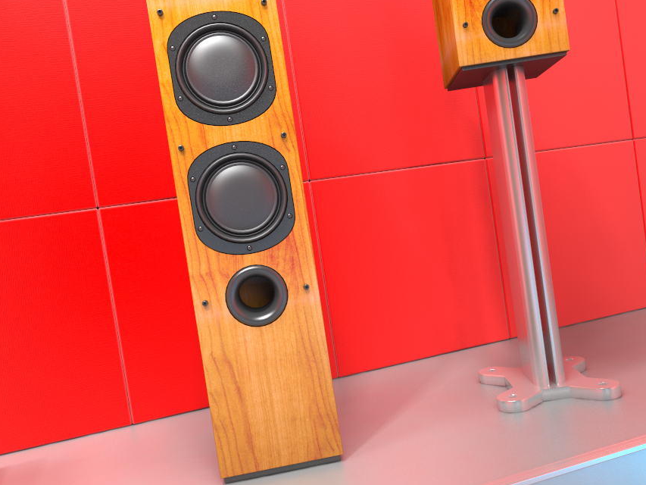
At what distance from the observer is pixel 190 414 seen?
1.57 metres

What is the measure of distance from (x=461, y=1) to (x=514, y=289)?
569 mm

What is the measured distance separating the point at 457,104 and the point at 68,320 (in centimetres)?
110

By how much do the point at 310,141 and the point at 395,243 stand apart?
13.4 inches

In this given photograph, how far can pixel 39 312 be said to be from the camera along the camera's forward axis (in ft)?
4.91

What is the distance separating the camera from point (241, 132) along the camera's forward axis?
1.09 metres

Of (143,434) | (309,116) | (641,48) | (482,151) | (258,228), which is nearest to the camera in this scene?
(258,228)

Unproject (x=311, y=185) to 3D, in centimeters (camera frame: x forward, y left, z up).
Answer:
(167, 3, 14)

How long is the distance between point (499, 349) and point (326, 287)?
480 millimetres

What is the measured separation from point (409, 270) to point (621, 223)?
69 cm

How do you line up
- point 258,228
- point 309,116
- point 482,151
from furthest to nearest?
point 482,151
point 309,116
point 258,228

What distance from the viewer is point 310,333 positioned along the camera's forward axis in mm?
1109

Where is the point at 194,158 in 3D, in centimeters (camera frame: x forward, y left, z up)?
(108, 21, 14)

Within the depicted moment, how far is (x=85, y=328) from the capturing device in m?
1.52

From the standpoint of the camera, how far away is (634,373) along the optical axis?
4.42ft

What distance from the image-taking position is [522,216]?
127 centimetres

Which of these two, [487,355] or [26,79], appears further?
[487,355]

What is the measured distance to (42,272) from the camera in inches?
59.0

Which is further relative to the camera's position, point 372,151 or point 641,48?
point 641,48

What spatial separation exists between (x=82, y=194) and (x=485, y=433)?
999 millimetres

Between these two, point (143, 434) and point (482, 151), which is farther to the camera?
point (482, 151)

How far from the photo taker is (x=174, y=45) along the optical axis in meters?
1.07

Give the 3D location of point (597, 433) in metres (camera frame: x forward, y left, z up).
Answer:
(1.07, -0.44, -0.31)
